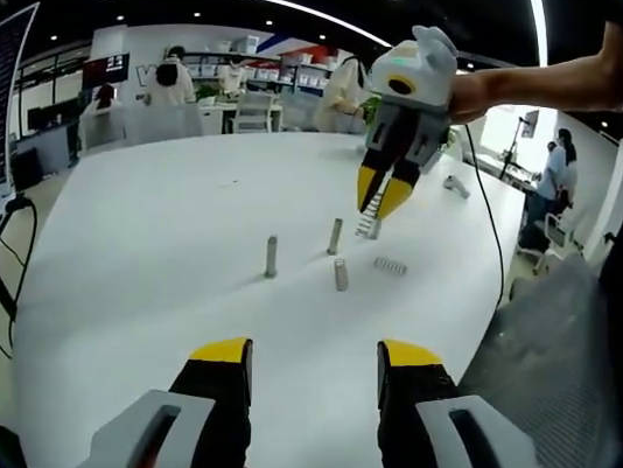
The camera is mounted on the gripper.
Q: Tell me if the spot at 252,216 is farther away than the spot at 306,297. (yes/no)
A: yes
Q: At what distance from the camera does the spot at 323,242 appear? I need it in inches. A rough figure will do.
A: about 16 in
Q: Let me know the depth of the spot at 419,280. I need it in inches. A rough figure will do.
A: about 14 in
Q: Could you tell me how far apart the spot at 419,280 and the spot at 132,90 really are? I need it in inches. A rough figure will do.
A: about 227 in
